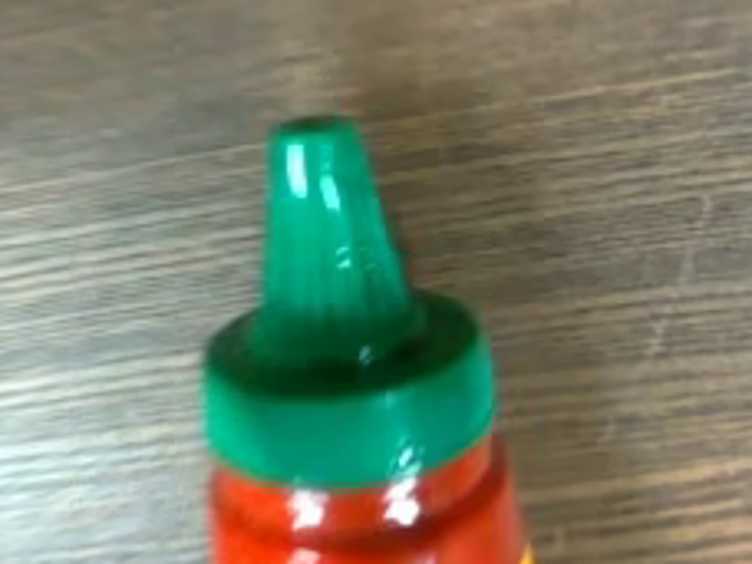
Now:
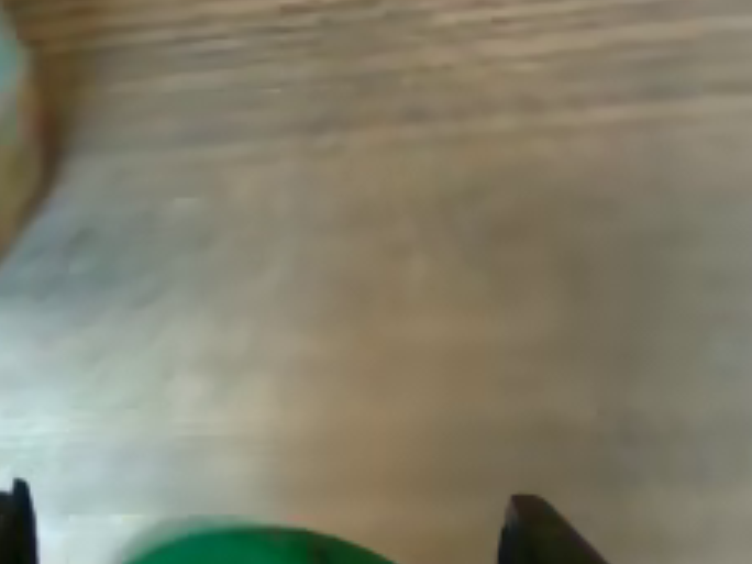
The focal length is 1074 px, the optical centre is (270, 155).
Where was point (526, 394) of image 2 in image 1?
[424, 215]
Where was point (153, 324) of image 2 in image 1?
[45, 171]
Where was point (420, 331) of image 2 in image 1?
hidden
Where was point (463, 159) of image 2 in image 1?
out of view
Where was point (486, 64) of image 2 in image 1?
out of view
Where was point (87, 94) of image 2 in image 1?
out of view
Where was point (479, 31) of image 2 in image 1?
out of view
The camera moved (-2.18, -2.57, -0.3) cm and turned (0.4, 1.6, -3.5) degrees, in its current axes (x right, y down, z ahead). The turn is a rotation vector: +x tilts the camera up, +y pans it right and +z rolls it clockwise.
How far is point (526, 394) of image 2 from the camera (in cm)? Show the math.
Match in image 1: (424, 215)
Lens distortion: small
With the camera's turn undone = (424, 215) rotated by (-0.4, -1.6, 3.5) degrees = (389, 231)
Disparity in y = 231 - 394 = -163 px
Pixels from centre = 231 - 155 = 76 px
Depth = (focal length · move down - pixels from centre · move ahead) / disparity = (1074 · (-2.57) - 76 · (-0.3)) / (-163) = (-2760.18 - (-22.8)) / (-163) = -2737.38 / (-163) = 16.8 cm
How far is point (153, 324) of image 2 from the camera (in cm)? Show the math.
Match in image 1: (45, 171)
Lens distortion: small
With the camera's turn undone = (45, 171) rotated by (-0.4, -1.6, 3.5) degrees = (13, 164)
Disparity in y = 164 - 324 = -160 px
Pixels from centre = 164 - 155 = 9 px
Depth = (focal length · move down - pixels from centre · move ahead) / disparity = (1074 · (-2.57) - 9 · (-0.3)) / (-160) = (-2760.18 - (-2.7)) / (-160) = -2757.48 / (-160) = 17.2 cm
